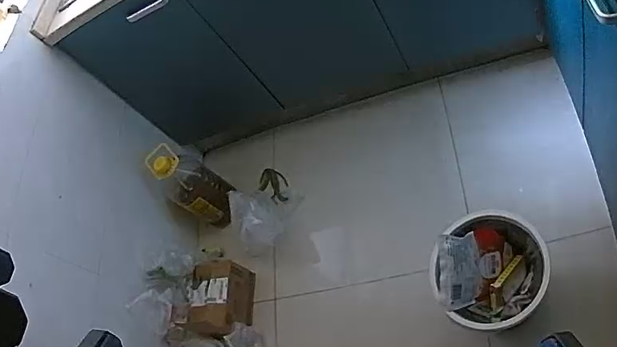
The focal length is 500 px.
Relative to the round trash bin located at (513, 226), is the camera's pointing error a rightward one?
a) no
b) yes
a
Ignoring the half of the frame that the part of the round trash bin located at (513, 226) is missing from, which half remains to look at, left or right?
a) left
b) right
b
